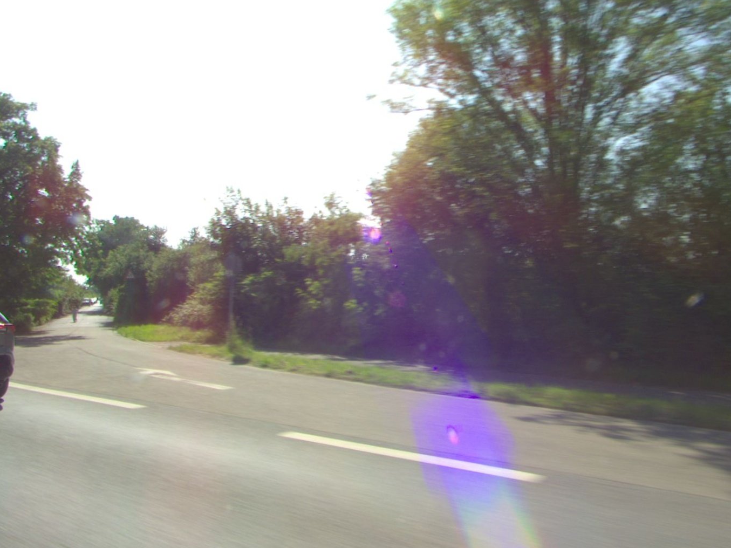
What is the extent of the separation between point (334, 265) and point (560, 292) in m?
8.66

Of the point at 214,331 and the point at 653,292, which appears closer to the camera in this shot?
the point at 653,292

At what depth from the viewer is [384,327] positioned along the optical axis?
1732 centimetres

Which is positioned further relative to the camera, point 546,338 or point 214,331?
point 214,331

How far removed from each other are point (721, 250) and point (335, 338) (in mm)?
12374

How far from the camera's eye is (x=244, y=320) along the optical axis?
24187mm

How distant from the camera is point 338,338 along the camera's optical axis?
18690 mm

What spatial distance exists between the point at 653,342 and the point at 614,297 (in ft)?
4.27

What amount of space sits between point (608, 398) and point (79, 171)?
99.3ft

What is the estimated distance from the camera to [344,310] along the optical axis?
19.3 meters

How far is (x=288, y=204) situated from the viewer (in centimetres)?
2450

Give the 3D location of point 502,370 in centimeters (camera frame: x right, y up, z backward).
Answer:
(350, -238, -1319)

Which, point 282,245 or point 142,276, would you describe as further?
point 142,276

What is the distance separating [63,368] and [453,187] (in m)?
11.5

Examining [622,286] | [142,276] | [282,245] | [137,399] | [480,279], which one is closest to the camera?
[137,399]

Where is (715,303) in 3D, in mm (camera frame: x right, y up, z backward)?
(7750, -621, -11177)

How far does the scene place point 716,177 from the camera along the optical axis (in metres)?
14.3

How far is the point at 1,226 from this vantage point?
32.1m

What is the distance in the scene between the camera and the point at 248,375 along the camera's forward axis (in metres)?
12.0

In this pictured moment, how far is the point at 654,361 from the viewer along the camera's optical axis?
1126 cm

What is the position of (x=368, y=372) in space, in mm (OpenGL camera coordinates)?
(82, -2087, -11575)

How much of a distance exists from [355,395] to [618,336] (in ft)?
22.9

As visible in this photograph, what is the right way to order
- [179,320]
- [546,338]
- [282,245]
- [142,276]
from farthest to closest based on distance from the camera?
1. [142,276]
2. [179,320]
3. [282,245]
4. [546,338]
